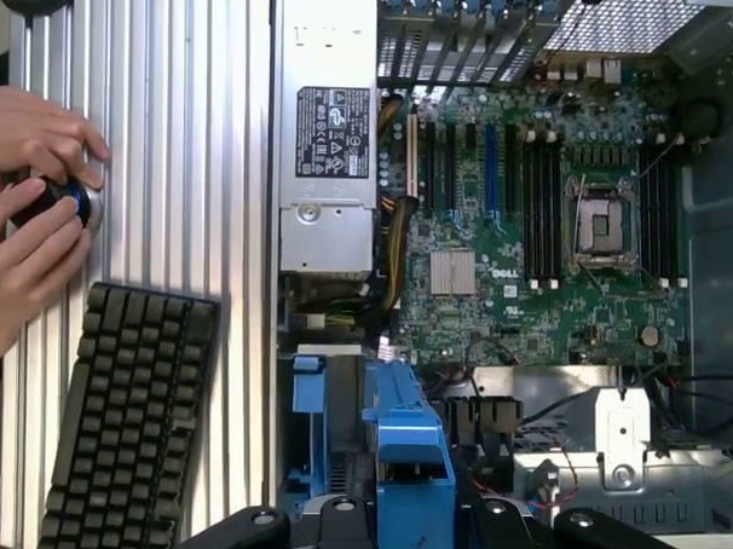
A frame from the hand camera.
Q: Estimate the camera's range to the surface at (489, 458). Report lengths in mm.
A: About 389 millimeters.
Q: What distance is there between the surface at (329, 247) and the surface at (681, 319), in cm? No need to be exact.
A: About 39 centimeters.
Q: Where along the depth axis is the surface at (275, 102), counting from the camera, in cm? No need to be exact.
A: About 33 centimeters.
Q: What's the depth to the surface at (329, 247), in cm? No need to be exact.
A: About 33 centimeters.
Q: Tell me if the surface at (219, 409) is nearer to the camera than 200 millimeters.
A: No.
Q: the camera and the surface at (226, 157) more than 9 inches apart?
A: Yes.
